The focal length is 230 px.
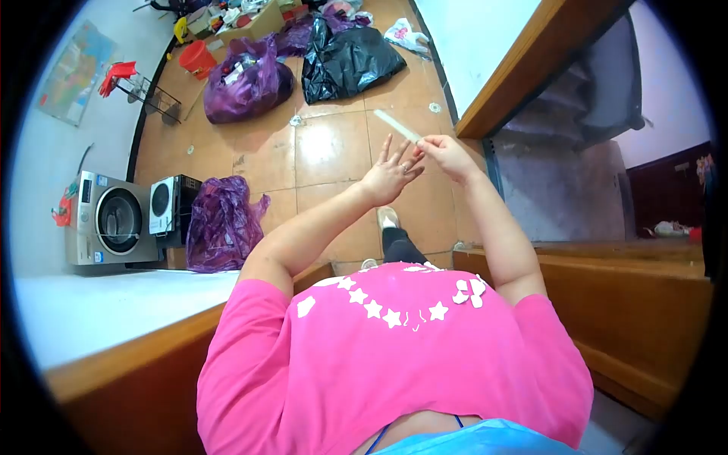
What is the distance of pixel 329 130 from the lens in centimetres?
149.2

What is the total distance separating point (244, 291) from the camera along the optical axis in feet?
0.84

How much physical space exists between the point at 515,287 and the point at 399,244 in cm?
57.9

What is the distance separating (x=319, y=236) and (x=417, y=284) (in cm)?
17.7

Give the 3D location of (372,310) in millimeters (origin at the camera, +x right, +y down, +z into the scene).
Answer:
(8, 98, 251)

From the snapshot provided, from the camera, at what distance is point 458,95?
1288mm

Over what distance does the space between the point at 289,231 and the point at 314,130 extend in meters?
1.34

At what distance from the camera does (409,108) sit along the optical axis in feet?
4.81

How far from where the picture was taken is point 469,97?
44.98 inches

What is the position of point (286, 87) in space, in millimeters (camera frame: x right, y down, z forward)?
(-570, -989, 1415)

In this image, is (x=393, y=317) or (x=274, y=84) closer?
(x=393, y=317)

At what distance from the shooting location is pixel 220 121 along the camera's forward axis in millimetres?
1428

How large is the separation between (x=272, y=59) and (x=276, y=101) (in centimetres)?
34.4

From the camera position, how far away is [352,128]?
1.49 meters

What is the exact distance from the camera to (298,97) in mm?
1482

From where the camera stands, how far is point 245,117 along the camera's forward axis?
1462 millimetres

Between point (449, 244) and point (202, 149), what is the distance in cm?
201.3

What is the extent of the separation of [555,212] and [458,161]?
172.4cm

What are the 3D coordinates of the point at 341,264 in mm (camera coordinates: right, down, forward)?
(-146, 251, 1405)
